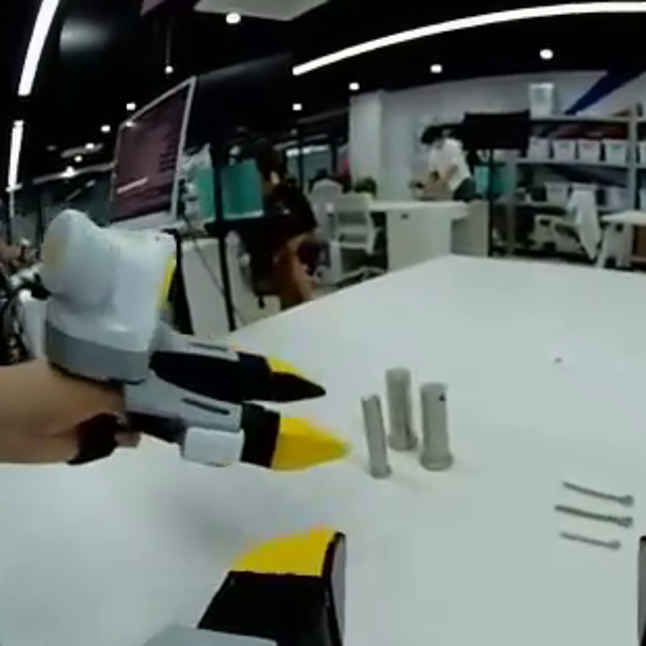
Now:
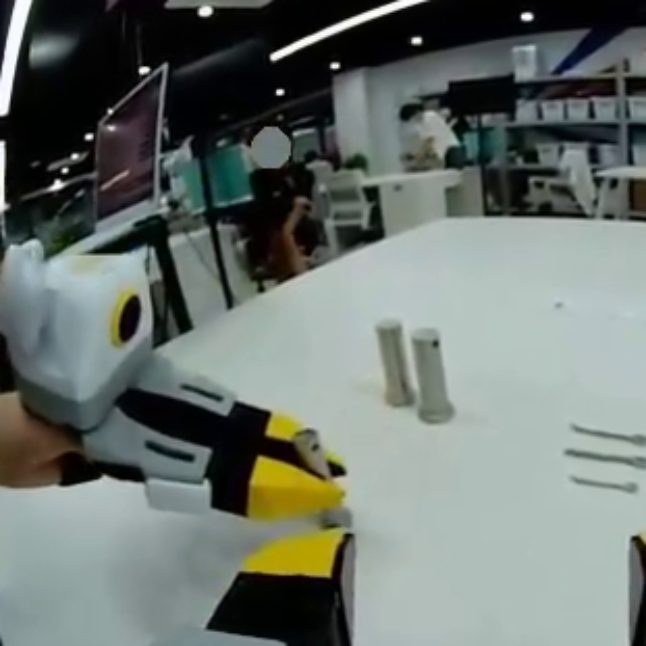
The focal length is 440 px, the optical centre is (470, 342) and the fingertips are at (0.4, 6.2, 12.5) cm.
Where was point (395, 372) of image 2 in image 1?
[400, 419]
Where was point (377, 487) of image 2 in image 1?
[374, 526]
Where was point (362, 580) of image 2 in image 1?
[352, 589]
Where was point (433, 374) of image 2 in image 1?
[436, 425]
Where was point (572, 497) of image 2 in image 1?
[561, 552]
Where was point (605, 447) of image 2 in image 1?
[594, 505]
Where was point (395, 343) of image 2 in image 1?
[403, 392]
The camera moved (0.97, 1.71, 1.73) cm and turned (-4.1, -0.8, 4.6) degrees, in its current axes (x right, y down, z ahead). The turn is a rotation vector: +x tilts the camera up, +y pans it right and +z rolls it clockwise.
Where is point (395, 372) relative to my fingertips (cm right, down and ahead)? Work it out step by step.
Match in image 1: (400, 419)
Lens distortion: too large to triangulate
Depth ≈ 32.5 cm
Right of the camera = (x - centre x) * depth / focal length = (395 - 470) * 32.5 / 440 = -5.5 cm
Down from the camera = (y - centre y) * depth / focal length = (372 - 342) * 32.5 / 440 = 2.2 cm
Offset = (right, down, depth) - fingertips = (-5.5, 2.2, 32.5) - (0.4, 6.2, 12.5) = (-5.9, -4.0, 20.0) cm
If I closed now, would that point be between the fingertips? no
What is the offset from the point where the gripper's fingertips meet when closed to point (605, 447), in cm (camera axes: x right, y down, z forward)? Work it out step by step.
Match in image 1: (594, 505)
Lens distortion: too large to triangulate
Depth ≈ 26.6 cm
Right of the camera ≈ 8.6 cm
Down from the camera ≈ 6.7 cm
Offset = (right, down, depth) - fingertips = (8.6, 6.7, 26.6) - (0.4, 6.2, 12.5) = (8.2, 0.5, 14.1) cm
If I closed now, would that point be between the fingertips? no
